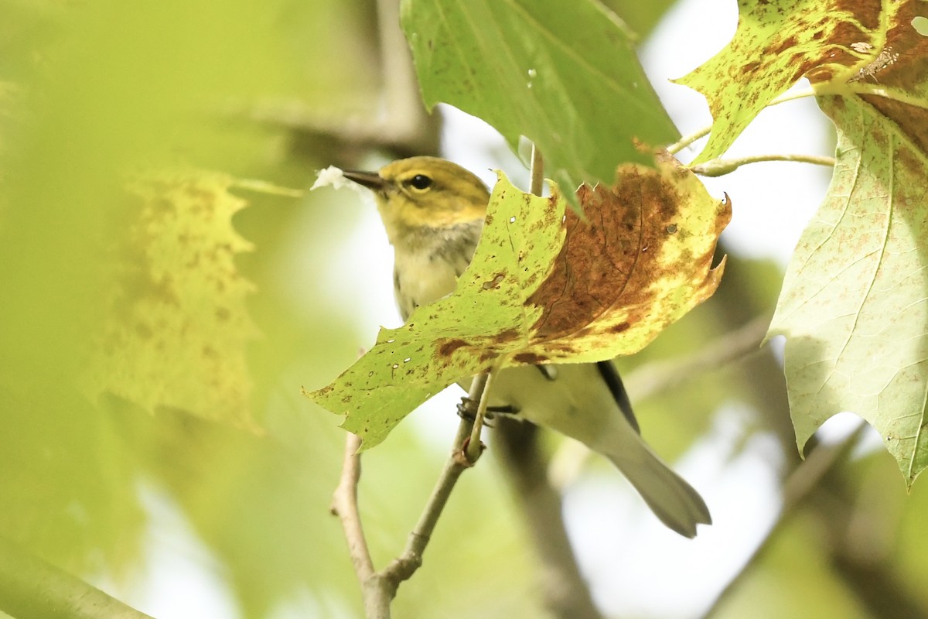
camera-to-thin twig seen at (440, 491) distance (cm): 33.7
the leaf seen at (548, 291) depth (cm): 30.0
the leaf stem seen at (708, 129) observed depth (cm): 31.4
far object pixel (889, 369) vs pixel (171, 99): pixel (889, 369)
